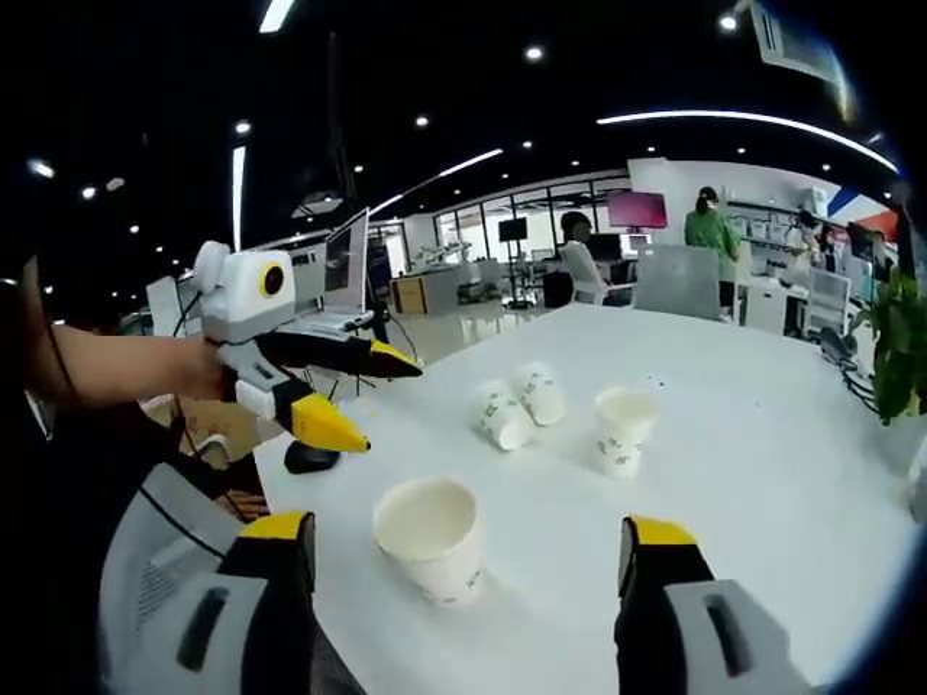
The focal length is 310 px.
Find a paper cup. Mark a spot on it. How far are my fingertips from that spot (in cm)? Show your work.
Where the fingertips would meet: at (490, 495), depth ≈ 12.8 cm
Paper cup: at (536, 387), depth ≈ 42.8 cm
Forward = object depth - fingertip depth = 42.8 - 12.8 = 30.0 cm
Right of the fingertips ≈ 9.0 cm
Down from the fingertips ≈ -3.2 cm
Distance = √(forward² + right² + down²) = √(30.0² + 9.0² + (-3.2)²) = 31.5 cm
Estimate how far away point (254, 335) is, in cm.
18.9
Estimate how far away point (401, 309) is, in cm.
532.6
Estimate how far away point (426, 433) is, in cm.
46.2
